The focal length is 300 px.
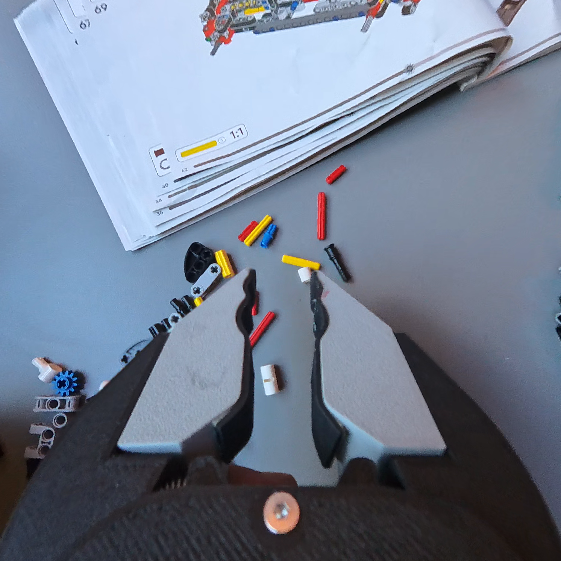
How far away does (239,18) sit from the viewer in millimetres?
214

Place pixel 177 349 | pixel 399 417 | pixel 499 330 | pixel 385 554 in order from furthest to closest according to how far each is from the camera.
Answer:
pixel 499 330 → pixel 177 349 → pixel 399 417 → pixel 385 554

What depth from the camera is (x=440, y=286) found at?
0.620 feet

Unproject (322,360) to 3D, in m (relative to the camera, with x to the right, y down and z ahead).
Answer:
(0.012, 0.022, 0.083)

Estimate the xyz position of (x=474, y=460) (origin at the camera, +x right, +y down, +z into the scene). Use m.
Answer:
(0.039, 0.036, 0.058)

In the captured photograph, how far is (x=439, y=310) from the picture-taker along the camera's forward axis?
0.186m

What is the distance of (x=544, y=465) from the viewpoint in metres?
0.165

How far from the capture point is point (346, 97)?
19.1cm

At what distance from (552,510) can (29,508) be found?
9.56 inches

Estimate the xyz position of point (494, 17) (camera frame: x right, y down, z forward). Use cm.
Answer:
(12.7, -15.5, 18.9)

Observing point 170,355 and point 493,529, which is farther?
point 170,355

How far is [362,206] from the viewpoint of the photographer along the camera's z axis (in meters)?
0.200

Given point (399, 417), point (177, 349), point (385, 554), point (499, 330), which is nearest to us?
point (385, 554)

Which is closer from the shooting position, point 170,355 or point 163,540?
point 163,540

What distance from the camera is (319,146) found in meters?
0.195

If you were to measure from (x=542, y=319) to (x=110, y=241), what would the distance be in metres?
0.273

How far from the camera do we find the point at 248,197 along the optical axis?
0.201 m

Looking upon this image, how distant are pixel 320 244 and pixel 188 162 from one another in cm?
9.8

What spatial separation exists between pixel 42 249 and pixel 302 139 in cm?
17.4

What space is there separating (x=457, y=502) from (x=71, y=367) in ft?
0.642

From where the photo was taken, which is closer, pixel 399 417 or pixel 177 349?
pixel 399 417

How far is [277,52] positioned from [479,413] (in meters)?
0.228

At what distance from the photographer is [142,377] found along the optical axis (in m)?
0.078
